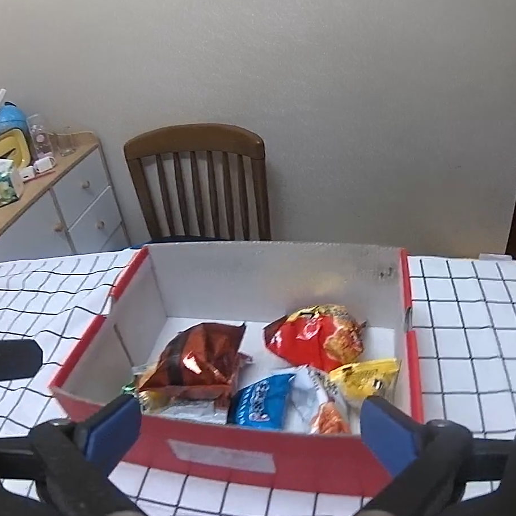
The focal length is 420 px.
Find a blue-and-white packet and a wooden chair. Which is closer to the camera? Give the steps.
Blue-and-white packet: at (262, 398), depth ≈ 35.4 cm
Wooden chair: at (199, 180), depth ≈ 120.5 cm
Compare the depths: 35.4 < 120.5
Answer: blue-and-white packet
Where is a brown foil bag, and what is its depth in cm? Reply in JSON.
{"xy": [199, 359], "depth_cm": 35.0}
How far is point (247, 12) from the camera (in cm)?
89.3
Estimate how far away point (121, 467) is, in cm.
35.9
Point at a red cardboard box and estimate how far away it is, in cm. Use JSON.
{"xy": [239, 455], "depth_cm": 28.9}
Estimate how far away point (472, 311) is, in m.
0.456
